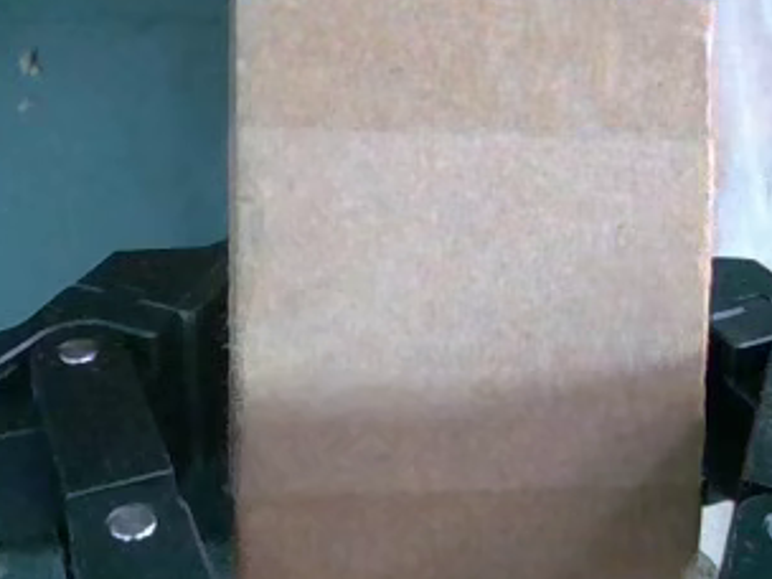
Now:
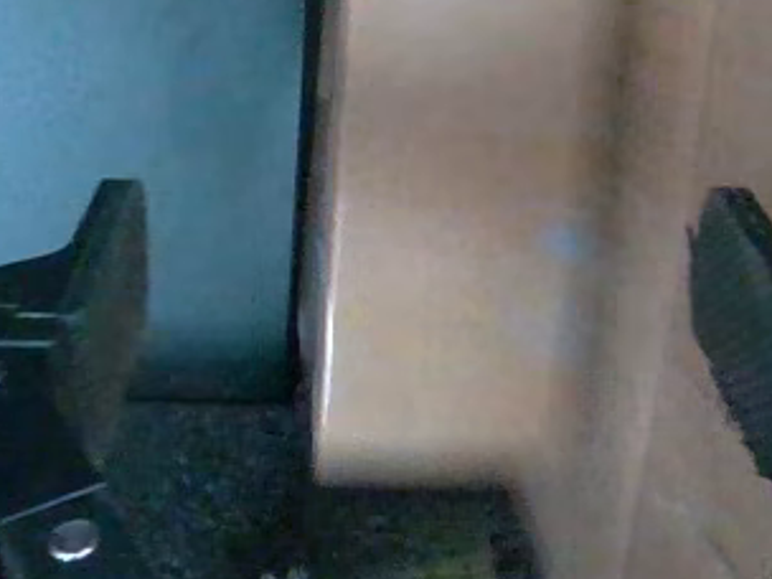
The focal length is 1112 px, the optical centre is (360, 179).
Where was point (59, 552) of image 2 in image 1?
on the gripper
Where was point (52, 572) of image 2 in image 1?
on the gripper
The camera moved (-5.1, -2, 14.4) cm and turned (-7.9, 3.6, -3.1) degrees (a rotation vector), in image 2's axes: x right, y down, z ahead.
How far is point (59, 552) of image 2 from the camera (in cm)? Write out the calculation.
Match in image 1: it moves with the camera, so can't triangulate
Depth ≈ 8.6 cm
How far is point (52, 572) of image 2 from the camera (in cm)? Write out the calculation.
Match in image 1: it moves with the camera, so can't triangulate
Depth ≈ 8.3 cm
